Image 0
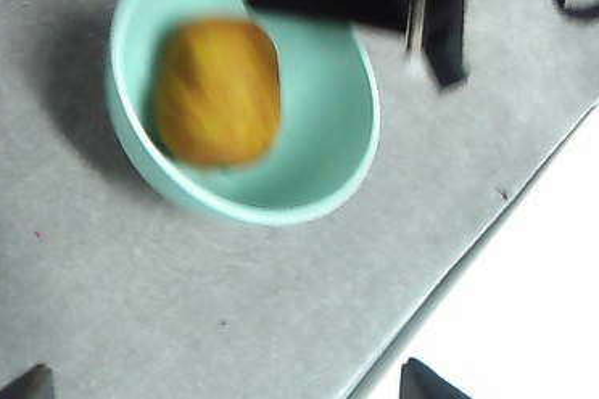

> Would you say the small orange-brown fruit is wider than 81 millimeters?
no
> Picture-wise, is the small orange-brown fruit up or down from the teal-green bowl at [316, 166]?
up
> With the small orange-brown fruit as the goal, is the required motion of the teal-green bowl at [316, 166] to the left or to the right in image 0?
left
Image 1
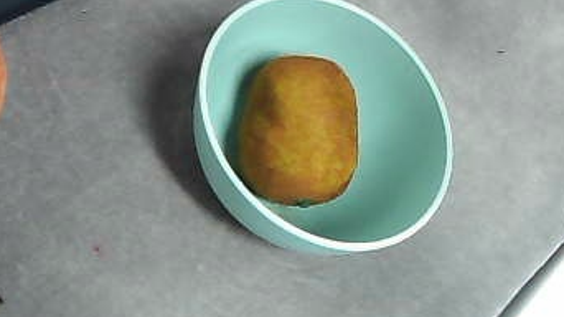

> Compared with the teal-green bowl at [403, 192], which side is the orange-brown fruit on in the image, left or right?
left
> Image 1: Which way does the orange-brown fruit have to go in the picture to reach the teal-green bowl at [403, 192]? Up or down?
down
